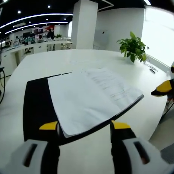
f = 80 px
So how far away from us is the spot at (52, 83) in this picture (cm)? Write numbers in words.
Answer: thirty-two centimetres
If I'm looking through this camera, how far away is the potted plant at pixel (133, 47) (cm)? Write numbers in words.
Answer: seventy-one centimetres
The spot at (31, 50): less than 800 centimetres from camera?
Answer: yes
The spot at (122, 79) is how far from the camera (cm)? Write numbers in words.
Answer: forty centimetres
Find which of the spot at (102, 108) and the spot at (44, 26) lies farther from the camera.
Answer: the spot at (44, 26)
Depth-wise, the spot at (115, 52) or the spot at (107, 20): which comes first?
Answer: the spot at (115, 52)
